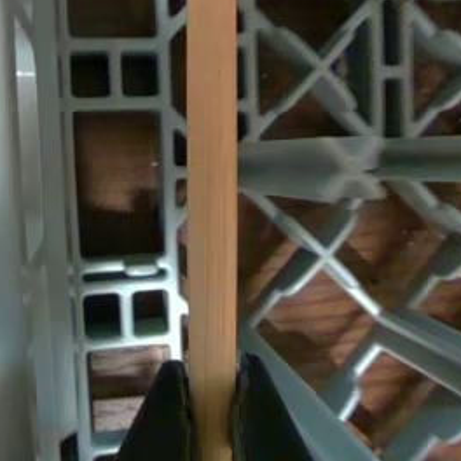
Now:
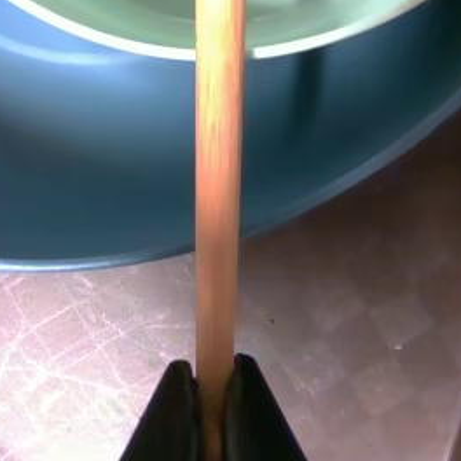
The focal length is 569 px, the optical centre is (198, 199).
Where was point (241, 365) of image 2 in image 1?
on the gripper
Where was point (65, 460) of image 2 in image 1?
out of view
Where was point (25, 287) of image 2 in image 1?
out of view
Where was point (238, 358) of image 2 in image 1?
on the gripper
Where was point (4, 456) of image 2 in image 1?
out of view
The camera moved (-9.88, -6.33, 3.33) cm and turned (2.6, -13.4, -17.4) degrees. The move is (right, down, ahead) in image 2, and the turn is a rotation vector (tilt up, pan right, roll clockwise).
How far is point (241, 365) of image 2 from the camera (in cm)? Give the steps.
Same point in image 1: it moves with the camera, so can't triangulate
Depth ≈ 8.7 cm
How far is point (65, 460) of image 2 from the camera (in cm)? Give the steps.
Same point in image 1: out of view, so can't triangulate
Depth ≈ 14.7 cm
